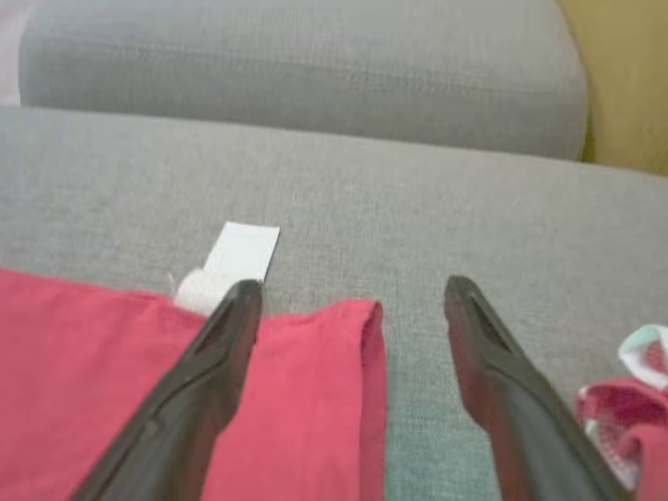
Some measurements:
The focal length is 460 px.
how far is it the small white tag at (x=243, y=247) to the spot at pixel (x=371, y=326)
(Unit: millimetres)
Approximately 71 millimetres

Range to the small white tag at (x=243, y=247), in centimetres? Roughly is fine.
Approximately 20 centimetres

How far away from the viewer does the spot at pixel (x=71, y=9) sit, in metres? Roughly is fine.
Approximately 0.41 metres

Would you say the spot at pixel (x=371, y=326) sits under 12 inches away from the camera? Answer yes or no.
Yes

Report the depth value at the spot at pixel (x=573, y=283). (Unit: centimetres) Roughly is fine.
Approximately 21 centimetres

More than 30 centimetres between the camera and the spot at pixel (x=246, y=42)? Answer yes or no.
Yes

